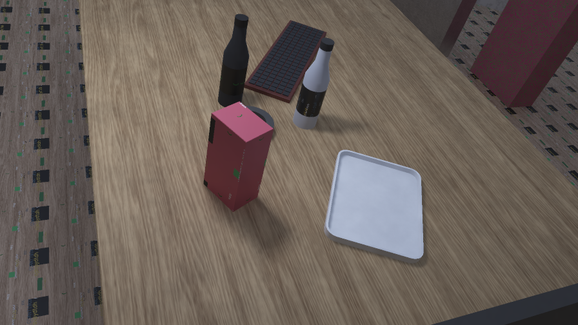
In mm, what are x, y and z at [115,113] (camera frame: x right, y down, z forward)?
(-396, -111, 1037)

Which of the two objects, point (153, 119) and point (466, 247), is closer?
point (466, 247)

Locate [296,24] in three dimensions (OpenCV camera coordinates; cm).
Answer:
(2.4, -45.3, 149.8)

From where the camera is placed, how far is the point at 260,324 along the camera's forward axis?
0.748 m

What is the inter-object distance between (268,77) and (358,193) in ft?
1.427

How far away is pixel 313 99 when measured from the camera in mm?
1076

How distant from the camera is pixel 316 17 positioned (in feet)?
5.257

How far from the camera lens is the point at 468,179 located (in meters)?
1.130

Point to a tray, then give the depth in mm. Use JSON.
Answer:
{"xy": [376, 207], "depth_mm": 991}

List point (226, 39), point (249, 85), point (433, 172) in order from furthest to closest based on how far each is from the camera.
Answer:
point (226, 39) → point (249, 85) → point (433, 172)

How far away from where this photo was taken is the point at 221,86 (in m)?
1.107

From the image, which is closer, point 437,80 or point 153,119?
point 153,119

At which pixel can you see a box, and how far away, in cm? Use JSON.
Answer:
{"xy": [236, 155], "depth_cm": 81.3}

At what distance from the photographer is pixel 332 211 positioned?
3.133ft

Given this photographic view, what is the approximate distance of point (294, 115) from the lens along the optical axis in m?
1.140

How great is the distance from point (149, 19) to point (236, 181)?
0.761 metres

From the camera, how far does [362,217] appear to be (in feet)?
3.152

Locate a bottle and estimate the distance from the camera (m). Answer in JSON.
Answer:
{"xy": [234, 64], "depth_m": 1.050}

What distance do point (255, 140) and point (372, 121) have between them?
20.42 inches

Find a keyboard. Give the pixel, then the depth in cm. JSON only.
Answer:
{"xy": [286, 62], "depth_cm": 131.6}

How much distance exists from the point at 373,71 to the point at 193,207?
0.784m
